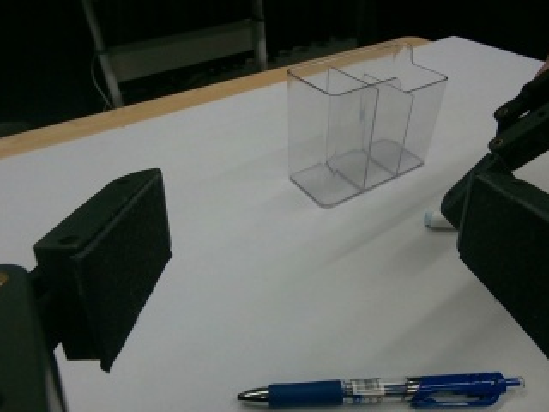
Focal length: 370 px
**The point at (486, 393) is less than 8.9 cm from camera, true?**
no

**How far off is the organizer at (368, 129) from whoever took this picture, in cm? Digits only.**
28.9

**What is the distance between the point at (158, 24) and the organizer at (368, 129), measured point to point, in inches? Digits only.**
72.4

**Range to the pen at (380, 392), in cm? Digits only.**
19.3

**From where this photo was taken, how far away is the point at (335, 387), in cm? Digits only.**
19.3

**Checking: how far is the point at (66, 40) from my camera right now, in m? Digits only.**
1.563

